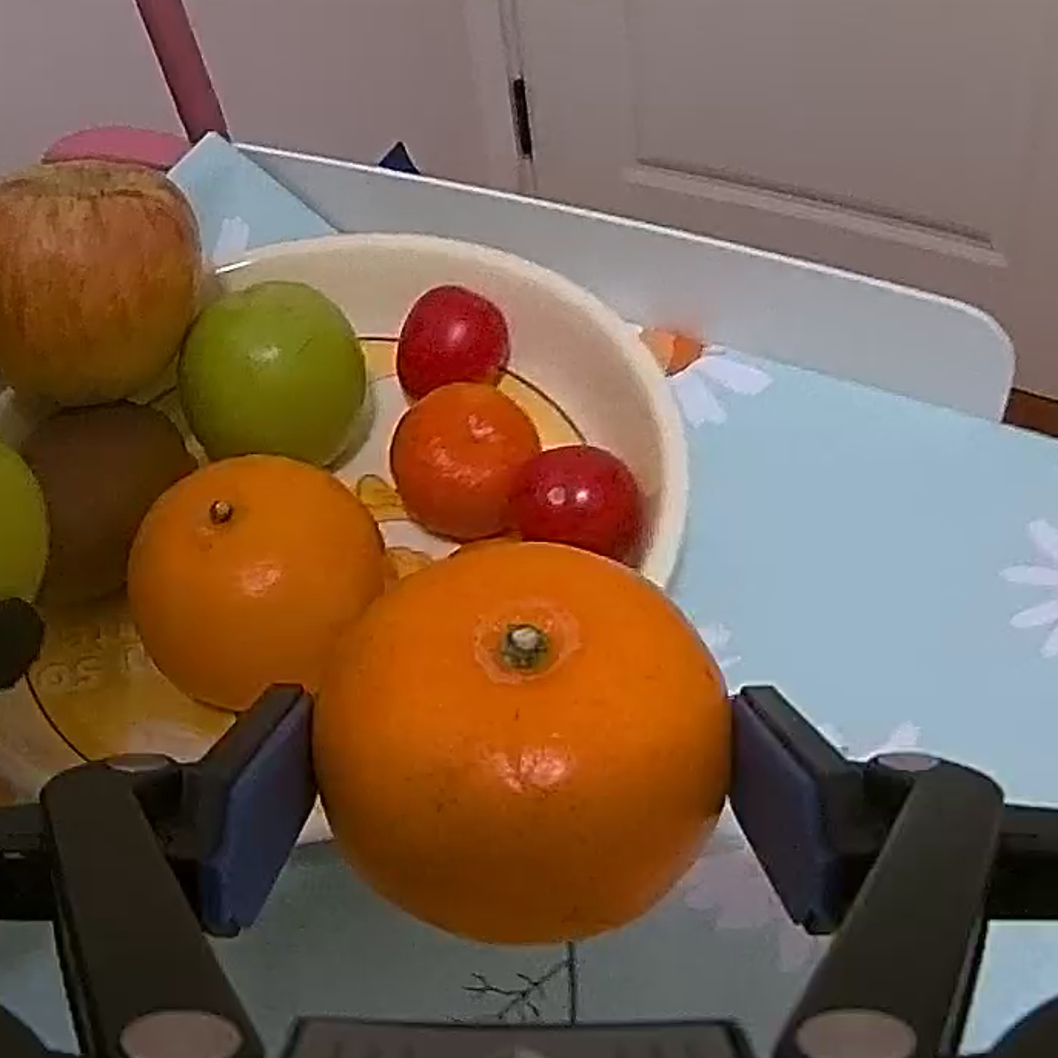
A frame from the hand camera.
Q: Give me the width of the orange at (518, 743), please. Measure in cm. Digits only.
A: 4.7
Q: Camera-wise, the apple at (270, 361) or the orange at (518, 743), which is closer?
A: orange
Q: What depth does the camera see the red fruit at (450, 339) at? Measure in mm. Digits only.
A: 320
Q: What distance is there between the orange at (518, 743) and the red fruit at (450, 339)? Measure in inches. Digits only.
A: 8.4
